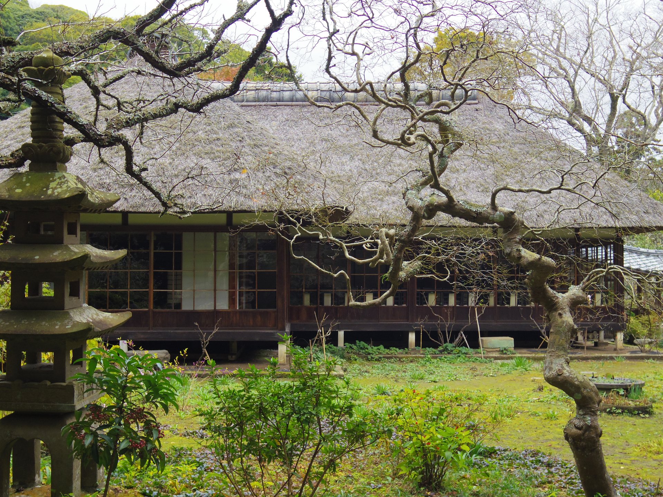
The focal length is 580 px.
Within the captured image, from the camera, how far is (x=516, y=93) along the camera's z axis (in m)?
8.84

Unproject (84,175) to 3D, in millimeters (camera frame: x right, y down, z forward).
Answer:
(-4595, -1360, 10891)

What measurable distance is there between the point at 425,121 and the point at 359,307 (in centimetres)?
207

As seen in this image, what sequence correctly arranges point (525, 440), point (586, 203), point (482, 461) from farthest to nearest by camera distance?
point (586, 203) > point (525, 440) > point (482, 461)

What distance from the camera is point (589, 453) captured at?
474 cm

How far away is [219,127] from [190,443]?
7064 mm

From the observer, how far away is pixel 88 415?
394 cm

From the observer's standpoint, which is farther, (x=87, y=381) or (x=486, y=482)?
(x=486, y=482)

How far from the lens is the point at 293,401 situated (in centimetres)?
418

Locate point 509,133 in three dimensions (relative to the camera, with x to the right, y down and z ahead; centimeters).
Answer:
(459, -299, 1512)

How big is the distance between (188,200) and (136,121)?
5.26 metres

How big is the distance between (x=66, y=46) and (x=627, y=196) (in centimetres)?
1231

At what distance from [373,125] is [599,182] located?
31.5ft

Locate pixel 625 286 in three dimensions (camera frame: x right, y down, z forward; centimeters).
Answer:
(284, 37, 564)

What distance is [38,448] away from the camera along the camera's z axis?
5.03 meters

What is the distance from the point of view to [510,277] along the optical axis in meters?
14.0

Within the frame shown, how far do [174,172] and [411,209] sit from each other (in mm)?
6668

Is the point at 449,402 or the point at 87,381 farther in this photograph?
the point at 449,402

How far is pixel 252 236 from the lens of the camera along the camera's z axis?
11914mm

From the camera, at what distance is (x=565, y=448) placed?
6.83m

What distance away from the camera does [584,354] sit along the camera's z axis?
13.0m

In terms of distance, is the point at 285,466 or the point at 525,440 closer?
the point at 285,466

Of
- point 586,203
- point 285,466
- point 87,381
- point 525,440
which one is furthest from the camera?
point 586,203
